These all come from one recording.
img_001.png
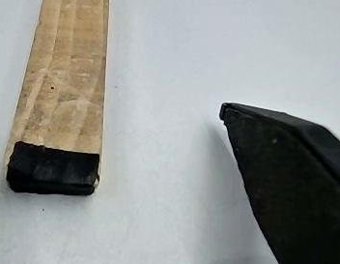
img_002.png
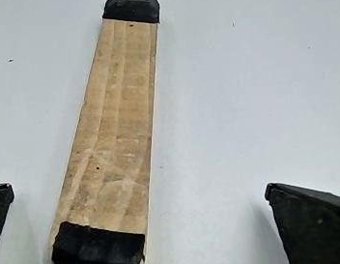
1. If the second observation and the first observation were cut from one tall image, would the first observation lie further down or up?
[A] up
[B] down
[B]
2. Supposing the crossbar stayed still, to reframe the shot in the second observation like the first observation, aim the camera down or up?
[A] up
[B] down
[B]
